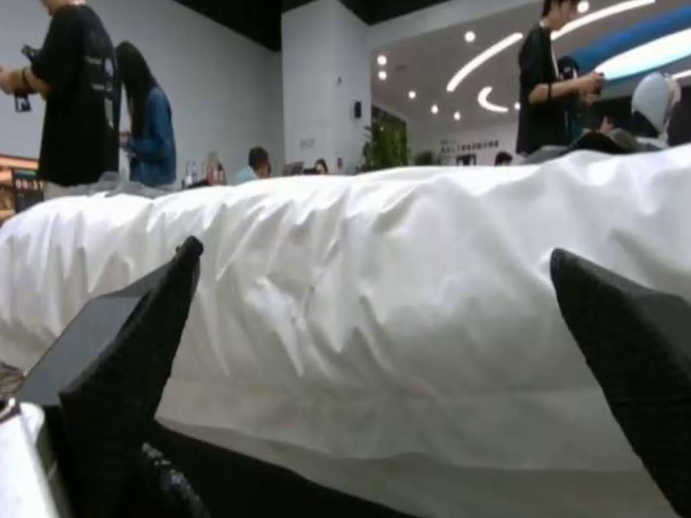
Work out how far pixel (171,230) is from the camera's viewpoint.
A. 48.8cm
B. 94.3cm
A
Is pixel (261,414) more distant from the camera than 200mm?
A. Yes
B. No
A
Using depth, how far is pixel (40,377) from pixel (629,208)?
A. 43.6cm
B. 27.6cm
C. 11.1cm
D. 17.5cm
B
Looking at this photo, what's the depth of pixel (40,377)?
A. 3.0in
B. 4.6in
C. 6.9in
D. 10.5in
A
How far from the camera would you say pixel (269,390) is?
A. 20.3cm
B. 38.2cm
B
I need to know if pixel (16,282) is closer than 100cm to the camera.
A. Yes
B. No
A
